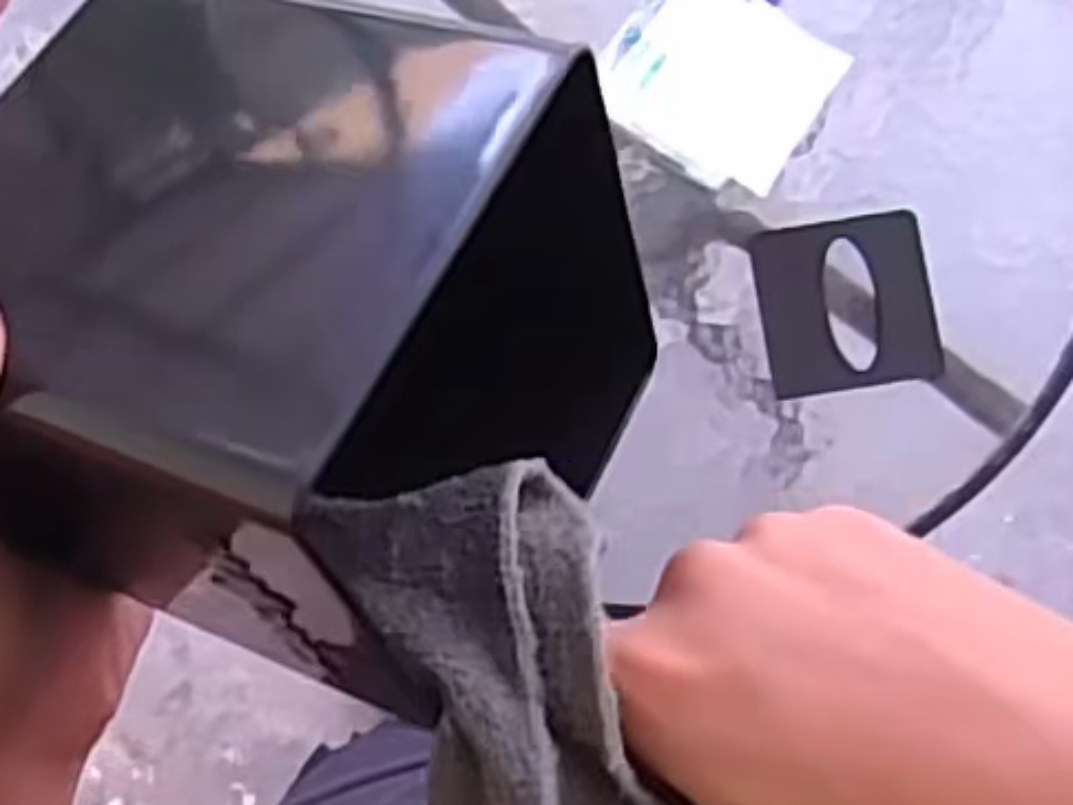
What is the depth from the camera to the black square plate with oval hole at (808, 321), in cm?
78.2
